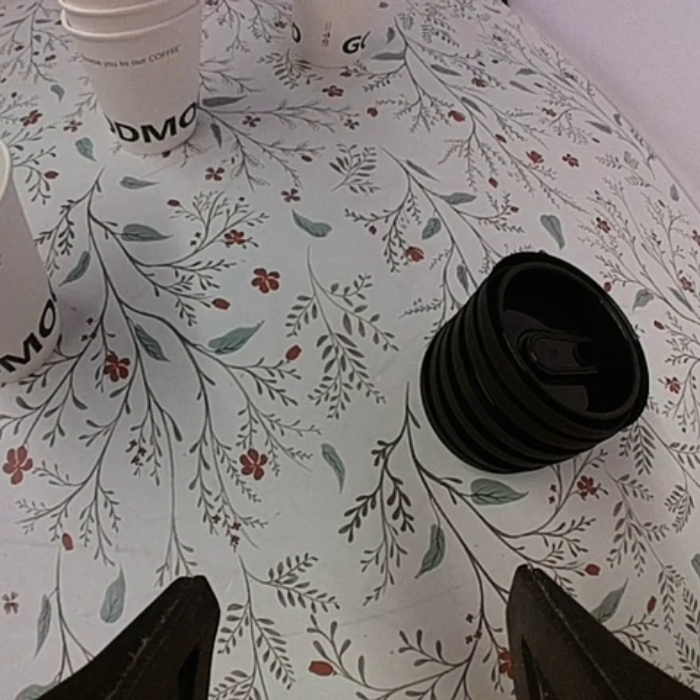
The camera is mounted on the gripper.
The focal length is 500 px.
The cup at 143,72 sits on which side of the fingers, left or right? The answer is left.
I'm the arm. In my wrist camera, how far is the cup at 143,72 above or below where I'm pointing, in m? I'd say 0.130 m up.
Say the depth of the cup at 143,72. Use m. 0.246 m from the camera.
